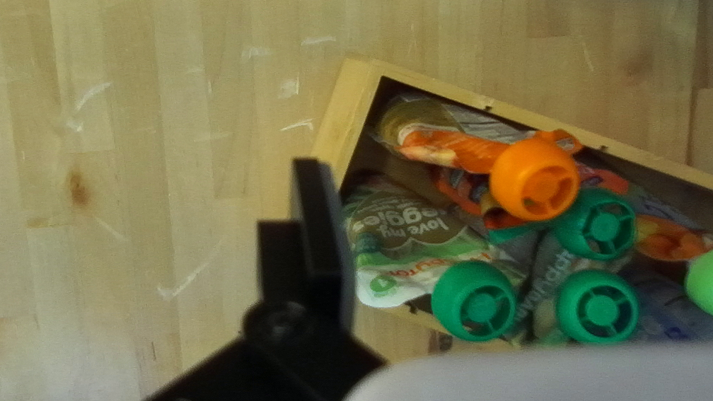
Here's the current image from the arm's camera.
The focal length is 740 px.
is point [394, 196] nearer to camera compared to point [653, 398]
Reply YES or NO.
NO
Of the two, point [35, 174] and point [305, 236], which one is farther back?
point [35, 174]
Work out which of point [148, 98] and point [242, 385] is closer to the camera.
point [242, 385]
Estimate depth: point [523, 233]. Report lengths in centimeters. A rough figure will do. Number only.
36
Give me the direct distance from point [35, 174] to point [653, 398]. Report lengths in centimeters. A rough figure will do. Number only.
39
